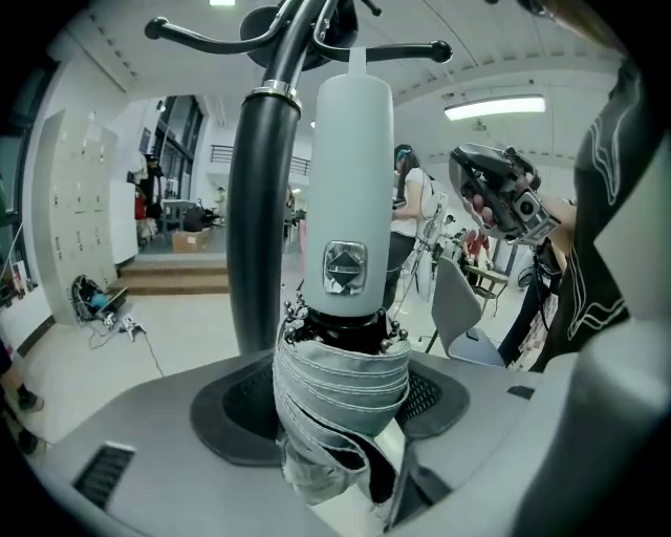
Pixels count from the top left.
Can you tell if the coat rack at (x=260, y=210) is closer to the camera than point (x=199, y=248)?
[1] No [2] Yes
[2] Yes

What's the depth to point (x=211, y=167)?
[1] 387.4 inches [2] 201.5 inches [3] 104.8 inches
[2] 201.5 inches

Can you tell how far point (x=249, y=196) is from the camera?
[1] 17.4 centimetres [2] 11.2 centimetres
[2] 11.2 centimetres

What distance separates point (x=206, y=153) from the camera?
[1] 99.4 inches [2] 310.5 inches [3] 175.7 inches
[3] 175.7 inches

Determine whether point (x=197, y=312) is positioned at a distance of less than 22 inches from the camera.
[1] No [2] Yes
[1] No

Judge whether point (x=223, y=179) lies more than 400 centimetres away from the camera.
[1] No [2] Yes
[2] Yes

